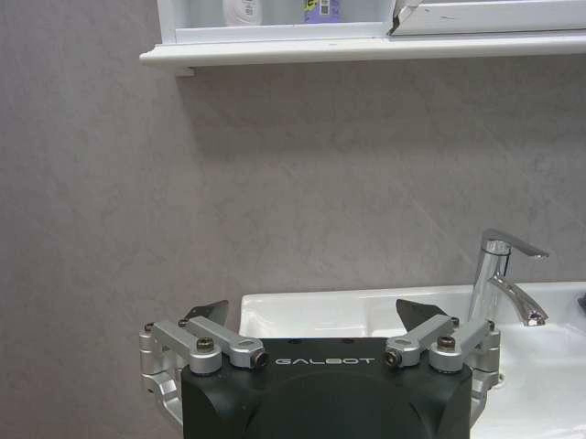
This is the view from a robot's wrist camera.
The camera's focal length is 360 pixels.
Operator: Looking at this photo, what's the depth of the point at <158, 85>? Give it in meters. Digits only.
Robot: 0.540
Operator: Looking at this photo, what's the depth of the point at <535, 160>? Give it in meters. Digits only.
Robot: 0.581
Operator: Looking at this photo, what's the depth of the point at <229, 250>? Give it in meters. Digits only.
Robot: 0.619
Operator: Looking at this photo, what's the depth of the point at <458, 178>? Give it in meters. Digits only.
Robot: 0.588
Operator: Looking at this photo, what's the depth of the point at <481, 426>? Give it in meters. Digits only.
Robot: 0.549
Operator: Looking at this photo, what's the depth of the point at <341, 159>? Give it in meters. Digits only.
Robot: 0.576
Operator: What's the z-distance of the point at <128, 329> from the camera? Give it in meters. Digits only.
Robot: 0.664
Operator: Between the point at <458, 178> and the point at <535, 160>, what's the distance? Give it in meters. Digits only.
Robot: 0.127
